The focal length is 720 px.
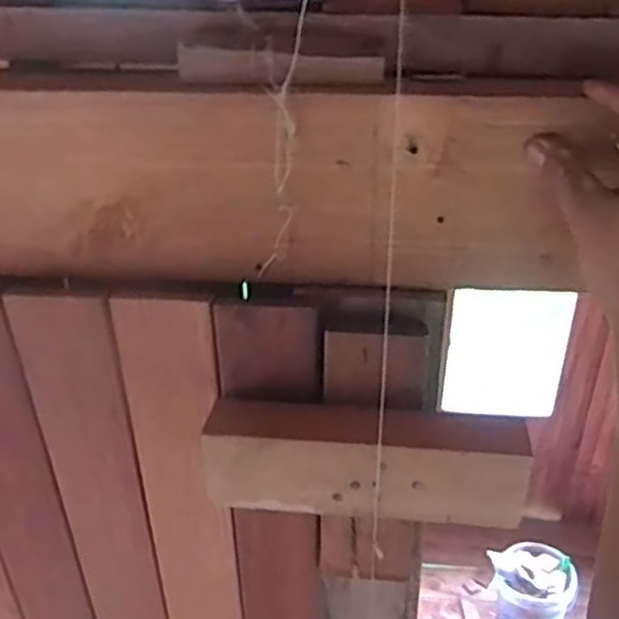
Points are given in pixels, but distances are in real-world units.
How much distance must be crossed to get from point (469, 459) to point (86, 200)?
0.942ft

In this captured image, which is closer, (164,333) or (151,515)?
(164,333)

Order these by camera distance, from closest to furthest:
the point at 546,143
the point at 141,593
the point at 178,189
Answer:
1. the point at 546,143
2. the point at 178,189
3. the point at 141,593

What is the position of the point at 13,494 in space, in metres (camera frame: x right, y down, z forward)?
(-0.231, 0.144, 0.554)

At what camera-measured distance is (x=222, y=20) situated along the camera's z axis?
450mm

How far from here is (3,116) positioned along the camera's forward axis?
1.448ft

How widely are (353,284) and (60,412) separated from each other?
228 millimetres

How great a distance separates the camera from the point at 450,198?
438 millimetres

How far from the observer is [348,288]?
0.473 m

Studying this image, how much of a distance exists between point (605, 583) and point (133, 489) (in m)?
0.345

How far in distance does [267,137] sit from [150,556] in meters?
0.344

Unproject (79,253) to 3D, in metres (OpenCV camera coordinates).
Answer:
(-0.150, -0.035, 0.480)

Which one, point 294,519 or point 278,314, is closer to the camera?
point 278,314

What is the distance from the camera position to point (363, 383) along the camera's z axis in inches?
18.18

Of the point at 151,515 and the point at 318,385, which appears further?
the point at 151,515

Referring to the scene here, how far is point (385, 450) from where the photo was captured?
43.9 centimetres

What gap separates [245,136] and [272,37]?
58 mm

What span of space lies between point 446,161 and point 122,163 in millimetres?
194

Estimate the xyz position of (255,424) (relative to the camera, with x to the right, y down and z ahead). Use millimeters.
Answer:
(-37, 79, 488)

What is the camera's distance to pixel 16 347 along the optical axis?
0.487 m

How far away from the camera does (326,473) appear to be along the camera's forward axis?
0.455 m

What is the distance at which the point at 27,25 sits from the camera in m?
0.471

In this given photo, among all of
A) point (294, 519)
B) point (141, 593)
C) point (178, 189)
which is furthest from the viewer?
point (141, 593)
